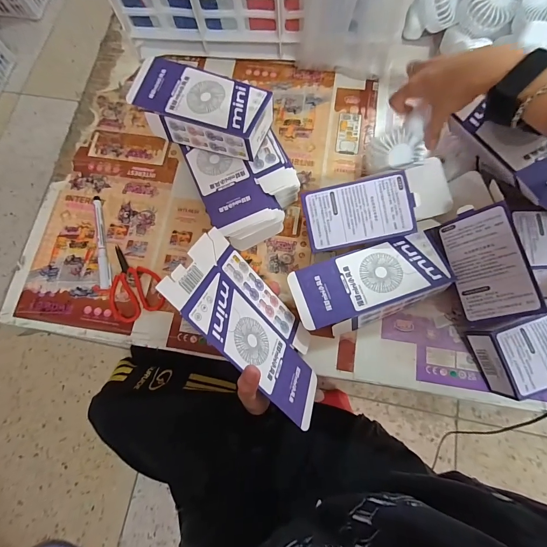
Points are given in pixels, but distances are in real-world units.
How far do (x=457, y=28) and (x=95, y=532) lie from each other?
5.115ft

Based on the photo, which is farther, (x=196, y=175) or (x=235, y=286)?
(x=196, y=175)

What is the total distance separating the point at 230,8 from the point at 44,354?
122.9 cm

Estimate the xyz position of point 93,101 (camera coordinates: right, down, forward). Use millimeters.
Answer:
(-302, -289, 523)

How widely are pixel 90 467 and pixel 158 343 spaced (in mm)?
964

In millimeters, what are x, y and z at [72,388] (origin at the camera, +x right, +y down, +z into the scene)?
(-716, 411, 1102)

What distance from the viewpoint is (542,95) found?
0.900ft

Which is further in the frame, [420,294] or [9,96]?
[9,96]

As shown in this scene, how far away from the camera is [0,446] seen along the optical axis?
3.480ft

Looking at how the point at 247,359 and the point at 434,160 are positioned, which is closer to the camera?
the point at 247,359

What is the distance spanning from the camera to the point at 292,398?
0.339m

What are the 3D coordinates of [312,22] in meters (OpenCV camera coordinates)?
(0.051, -0.327, 0.406)

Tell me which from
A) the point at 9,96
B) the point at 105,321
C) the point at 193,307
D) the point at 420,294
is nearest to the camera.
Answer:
the point at 193,307

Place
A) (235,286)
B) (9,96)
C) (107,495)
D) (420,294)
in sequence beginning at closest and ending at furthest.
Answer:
(235,286) → (420,294) → (107,495) → (9,96)

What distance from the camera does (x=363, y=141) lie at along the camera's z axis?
49.0 cm

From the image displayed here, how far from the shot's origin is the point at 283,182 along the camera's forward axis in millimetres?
426

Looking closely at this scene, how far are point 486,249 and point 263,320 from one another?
275 mm

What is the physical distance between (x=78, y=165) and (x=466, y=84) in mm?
541

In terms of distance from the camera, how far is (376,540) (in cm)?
26.0

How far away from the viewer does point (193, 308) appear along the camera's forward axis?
0.285 metres

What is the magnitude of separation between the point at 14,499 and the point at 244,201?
4.380ft

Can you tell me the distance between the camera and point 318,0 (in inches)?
14.79

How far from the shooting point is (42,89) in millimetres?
1499
